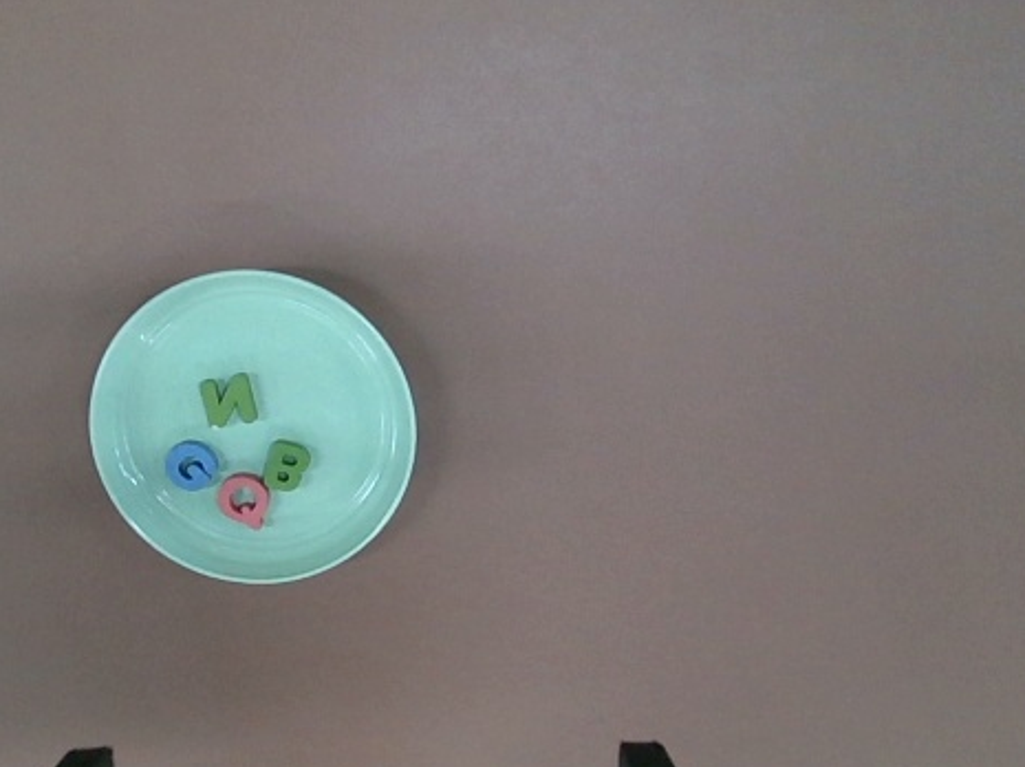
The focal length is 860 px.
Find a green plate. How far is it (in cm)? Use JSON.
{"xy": [333, 395], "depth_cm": 53.4}
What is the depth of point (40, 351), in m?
0.528
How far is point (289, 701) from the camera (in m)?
0.601
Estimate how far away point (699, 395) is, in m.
0.543
